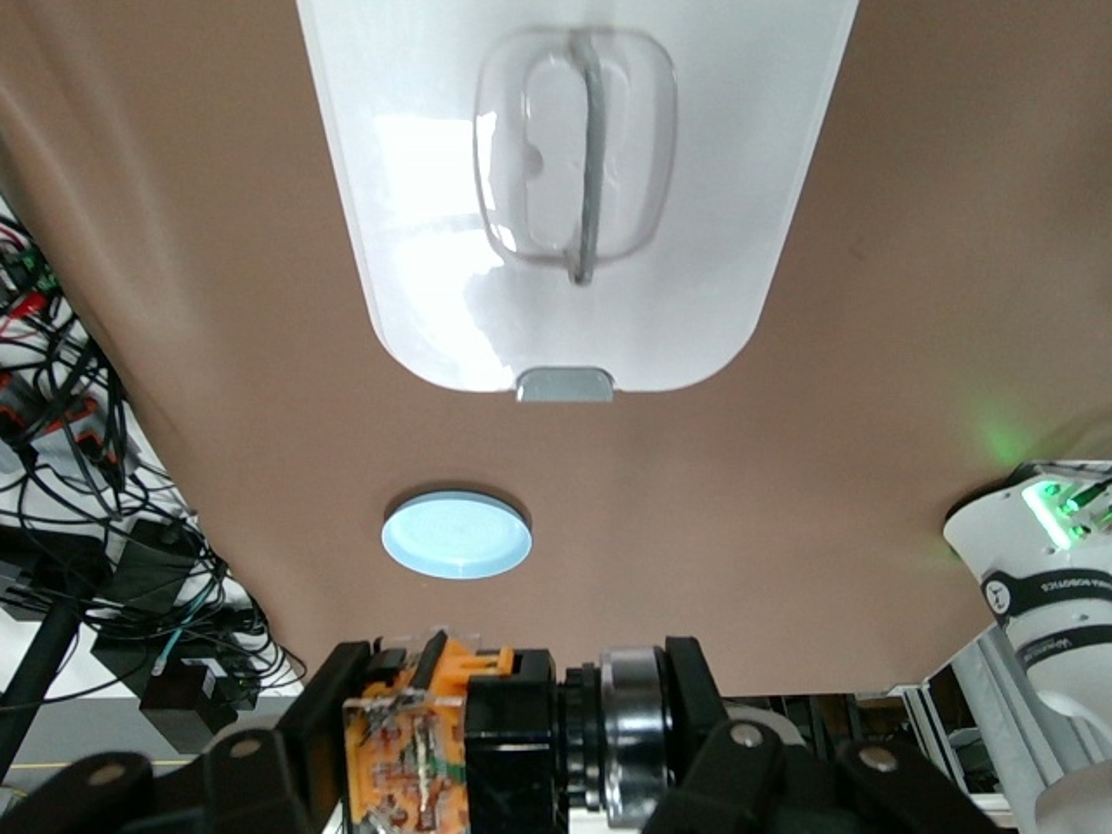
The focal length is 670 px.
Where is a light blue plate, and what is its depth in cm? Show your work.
Location: (442, 534)
Endpoints: (383, 535), (530, 535)
Size in the image = 530 − 383 = 147 px
Real size ≈ 18.3 cm
Depth = focal length × real size / size in the image = 670 × 18.3 / 147 = 83.4 cm
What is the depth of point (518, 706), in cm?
13.1
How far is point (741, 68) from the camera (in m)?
0.302
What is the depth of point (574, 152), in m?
0.329
